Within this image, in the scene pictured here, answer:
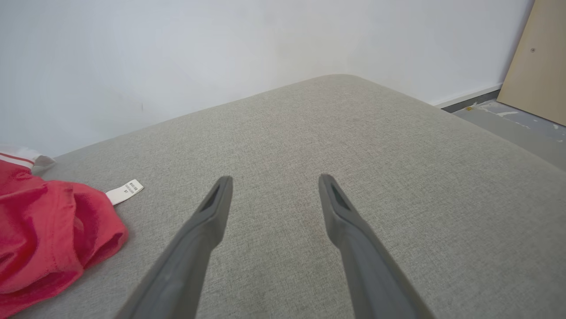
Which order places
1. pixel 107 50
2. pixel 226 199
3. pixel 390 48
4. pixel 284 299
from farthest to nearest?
pixel 390 48
pixel 107 50
pixel 284 299
pixel 226 199

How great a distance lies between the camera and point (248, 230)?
17.3cm

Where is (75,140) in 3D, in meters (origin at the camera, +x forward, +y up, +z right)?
(0.521, 0.091, -0.531)

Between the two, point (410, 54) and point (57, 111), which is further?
point (410, 54)

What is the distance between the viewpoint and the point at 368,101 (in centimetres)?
31.8

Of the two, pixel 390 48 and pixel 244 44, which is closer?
pixel 244 44

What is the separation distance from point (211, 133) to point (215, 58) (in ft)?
1.063

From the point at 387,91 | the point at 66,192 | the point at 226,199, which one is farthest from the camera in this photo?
the point at 387,91

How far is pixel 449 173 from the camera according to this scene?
19.1 centimetres

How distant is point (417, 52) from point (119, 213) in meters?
0.847

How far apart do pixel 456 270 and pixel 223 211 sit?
0.149m

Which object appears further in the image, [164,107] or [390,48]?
[390,48]

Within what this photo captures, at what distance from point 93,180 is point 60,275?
5.86 inches

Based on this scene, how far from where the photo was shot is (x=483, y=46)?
717mm

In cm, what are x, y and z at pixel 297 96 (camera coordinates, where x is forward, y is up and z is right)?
(37.4, 13.9, 2.2)

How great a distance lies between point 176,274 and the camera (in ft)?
0.199

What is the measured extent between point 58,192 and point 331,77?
0.465m

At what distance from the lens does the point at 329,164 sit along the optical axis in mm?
217

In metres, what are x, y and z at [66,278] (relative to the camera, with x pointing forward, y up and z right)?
(0.150, -0.075, -0.162)

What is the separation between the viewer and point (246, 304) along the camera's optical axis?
5.38 inches

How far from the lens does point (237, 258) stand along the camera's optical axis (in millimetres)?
158

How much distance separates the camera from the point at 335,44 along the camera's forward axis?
0.583 m

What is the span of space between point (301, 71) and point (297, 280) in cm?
58.1
